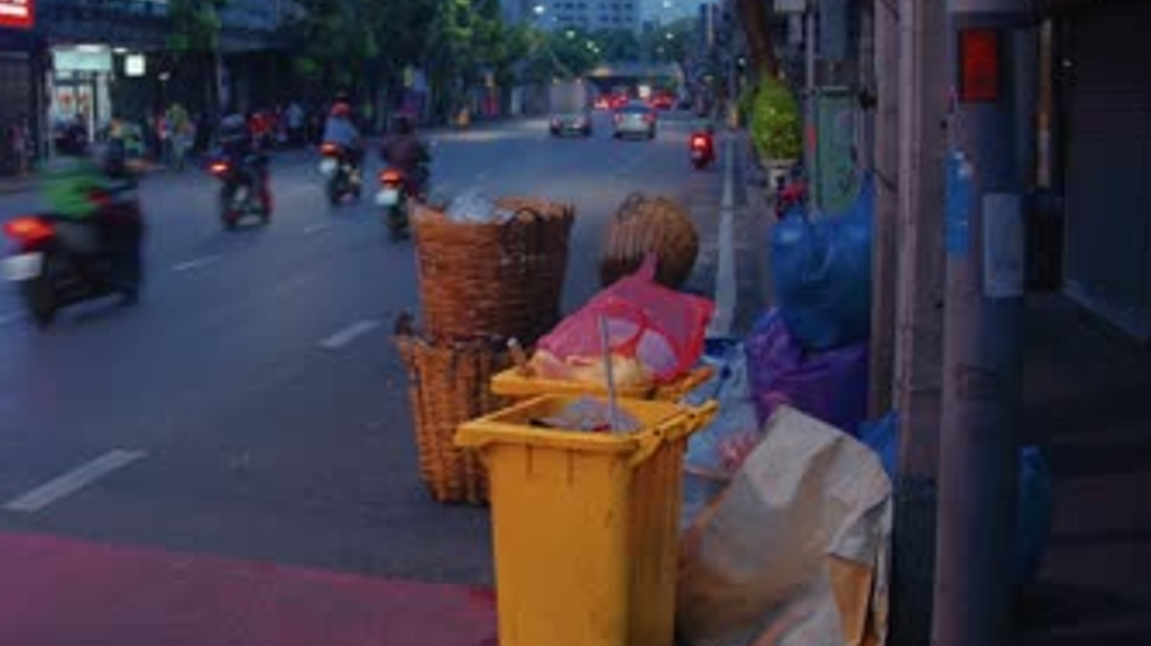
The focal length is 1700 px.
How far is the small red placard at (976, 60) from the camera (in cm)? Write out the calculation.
Opposite edges: (978, 27), (979, 102)
True span ≈ 18.1 cm
Span in the image = √((979 - 978)² + (102 - 27)²) = 75 px
Depth = focal length · true span / span in the image = 1700 · 18.1 / 75 = 410.3 cm
